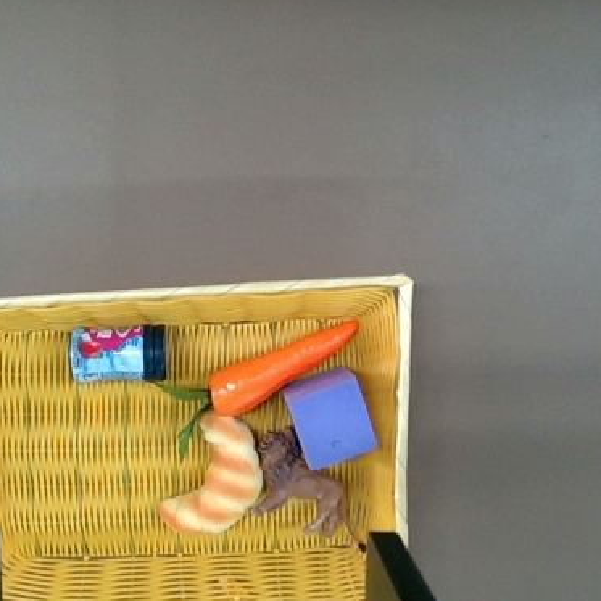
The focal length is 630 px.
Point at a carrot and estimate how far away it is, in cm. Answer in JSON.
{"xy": [239, 387], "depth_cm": 52.1}
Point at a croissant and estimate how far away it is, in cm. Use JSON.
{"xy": [232, 485], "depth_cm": 53.7}
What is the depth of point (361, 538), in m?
0.56
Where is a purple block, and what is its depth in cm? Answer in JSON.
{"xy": [326, 403], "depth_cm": 51.4}
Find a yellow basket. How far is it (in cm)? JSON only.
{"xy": [63, 464], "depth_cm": 56.7}
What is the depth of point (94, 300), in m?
0.48
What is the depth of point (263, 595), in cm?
53.9
